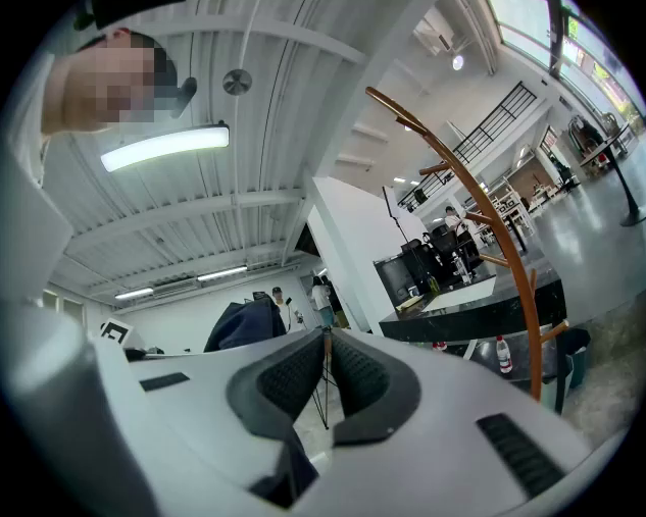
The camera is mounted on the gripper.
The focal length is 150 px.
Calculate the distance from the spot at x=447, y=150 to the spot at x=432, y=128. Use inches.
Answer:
277.1in
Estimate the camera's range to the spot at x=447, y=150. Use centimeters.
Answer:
27.9cm
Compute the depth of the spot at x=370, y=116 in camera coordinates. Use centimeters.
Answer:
423.7cm
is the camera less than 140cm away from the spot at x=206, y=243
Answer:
Nope
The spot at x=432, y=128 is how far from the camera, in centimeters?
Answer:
398.7cm
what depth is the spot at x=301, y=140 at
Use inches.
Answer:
63.3in
